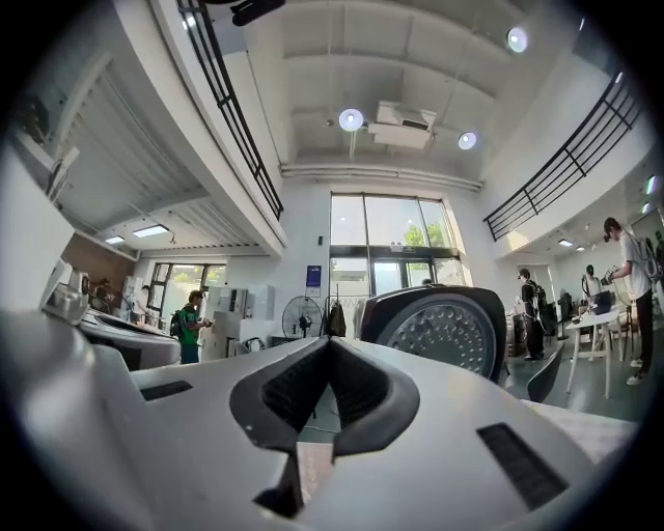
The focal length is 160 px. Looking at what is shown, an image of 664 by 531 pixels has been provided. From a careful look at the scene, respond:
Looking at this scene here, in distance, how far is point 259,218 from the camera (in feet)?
7.512

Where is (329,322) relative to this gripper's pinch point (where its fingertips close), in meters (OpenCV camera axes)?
(-0.038, 1.029, 2.629)

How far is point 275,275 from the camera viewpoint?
3.202m

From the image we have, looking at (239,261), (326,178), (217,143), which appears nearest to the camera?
(217,143)

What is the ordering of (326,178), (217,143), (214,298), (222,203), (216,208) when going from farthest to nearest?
1. (326,178)
2. (214,298)
3. (216,208)
4. (222,203)
5. (217,143)

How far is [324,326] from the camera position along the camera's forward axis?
9.292ft

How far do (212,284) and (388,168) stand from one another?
5.488 meters

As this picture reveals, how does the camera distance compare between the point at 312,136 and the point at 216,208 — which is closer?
the point at 216,208

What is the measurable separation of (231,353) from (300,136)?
17.879 feet

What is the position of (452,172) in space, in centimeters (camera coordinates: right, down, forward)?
(399.1, -296.4, 399.8)

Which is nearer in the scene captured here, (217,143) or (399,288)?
(217,143)

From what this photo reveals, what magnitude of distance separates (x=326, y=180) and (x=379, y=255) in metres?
2.509

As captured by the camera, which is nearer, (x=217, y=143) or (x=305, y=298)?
(x=217, y=143)

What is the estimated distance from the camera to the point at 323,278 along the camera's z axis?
3.187m

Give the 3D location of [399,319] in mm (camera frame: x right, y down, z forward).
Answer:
(99, 84, 210)

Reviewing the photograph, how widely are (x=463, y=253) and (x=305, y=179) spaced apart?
471.5 cm

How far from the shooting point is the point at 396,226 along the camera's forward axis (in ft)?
12.685

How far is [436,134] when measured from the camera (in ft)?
10.570

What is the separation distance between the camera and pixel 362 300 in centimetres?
293.0

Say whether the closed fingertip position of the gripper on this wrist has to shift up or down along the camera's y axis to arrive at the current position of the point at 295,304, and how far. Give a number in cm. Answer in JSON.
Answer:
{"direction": "down", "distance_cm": 77.2}

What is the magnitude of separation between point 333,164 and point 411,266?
3.200 metres

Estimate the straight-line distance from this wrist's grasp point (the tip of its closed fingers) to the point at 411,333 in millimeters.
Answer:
170

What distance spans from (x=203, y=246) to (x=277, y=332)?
9.359ft

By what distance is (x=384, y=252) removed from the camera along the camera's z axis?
11.842ft

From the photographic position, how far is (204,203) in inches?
73.73

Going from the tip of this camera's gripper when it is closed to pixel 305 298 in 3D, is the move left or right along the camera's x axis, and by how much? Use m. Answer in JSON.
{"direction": "left", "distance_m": 0.501}

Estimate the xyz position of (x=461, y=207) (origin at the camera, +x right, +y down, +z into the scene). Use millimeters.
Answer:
(3842, -1620, 3752)
